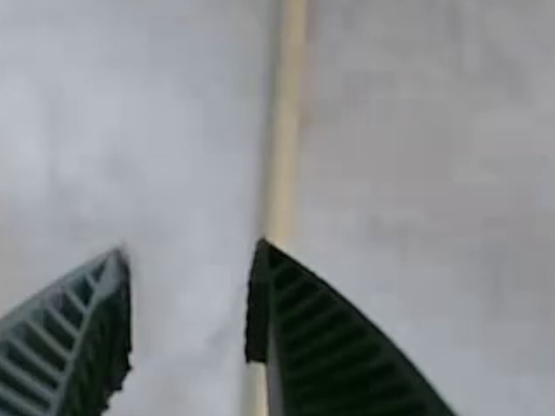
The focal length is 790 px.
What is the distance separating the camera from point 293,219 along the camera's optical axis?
0.16 m

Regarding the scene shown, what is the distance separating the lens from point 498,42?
157 mm

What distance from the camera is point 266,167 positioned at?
6.27 inches

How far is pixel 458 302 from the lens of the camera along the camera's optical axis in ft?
0.52

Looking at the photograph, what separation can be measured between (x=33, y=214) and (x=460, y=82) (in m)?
0.09

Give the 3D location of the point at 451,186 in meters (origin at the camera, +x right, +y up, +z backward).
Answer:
(0.033, 0.004, -0.159)

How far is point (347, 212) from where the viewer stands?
0.520ft

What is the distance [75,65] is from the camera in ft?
0.53

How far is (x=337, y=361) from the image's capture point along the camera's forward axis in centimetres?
10.7

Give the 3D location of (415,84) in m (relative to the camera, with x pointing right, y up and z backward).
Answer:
(0.027, 0.024, -0.158)

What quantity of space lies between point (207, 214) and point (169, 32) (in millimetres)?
39

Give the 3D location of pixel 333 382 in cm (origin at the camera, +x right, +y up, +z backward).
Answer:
(0.7, -2.1, -10.4)

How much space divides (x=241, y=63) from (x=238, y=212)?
3.0 cm

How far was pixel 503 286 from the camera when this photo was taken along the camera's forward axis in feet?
0.52

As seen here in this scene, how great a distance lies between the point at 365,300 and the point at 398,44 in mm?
50

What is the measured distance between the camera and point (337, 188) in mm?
159

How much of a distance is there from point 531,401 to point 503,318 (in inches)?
0.61
